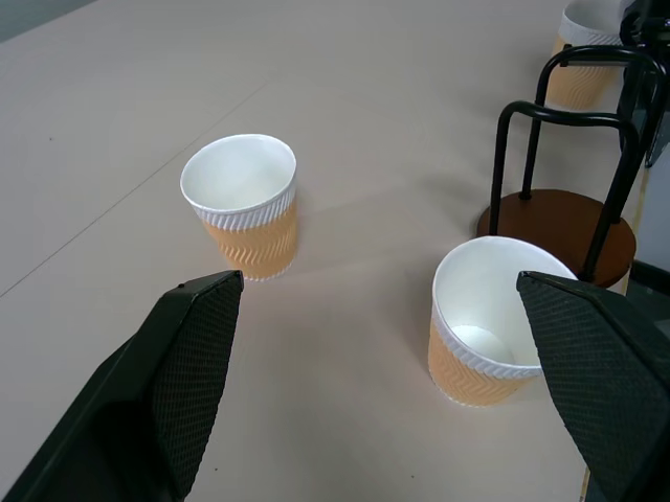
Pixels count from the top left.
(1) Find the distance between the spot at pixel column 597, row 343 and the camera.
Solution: 73 mm
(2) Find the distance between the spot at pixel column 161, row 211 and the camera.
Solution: 360 mm
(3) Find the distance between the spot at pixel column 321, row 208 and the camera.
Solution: 350 mm
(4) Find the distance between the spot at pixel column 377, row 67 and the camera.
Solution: 479 mm
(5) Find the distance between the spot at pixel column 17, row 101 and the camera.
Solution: 495 mm
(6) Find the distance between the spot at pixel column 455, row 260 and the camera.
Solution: 216 mm
